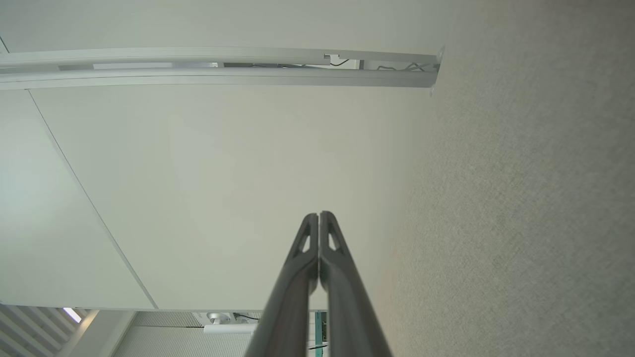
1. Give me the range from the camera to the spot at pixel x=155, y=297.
Approximately 43.5 inches
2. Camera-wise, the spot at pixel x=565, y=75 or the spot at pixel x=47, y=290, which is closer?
The spot at pixel x=565, y=75
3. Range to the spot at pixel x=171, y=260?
Approximately 38.1 inches
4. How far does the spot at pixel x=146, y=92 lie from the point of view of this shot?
Approximately 24.4 inches
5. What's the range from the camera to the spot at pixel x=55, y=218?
Approximately 33.5 inches
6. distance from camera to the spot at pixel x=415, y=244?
Approximately 14.2 inches
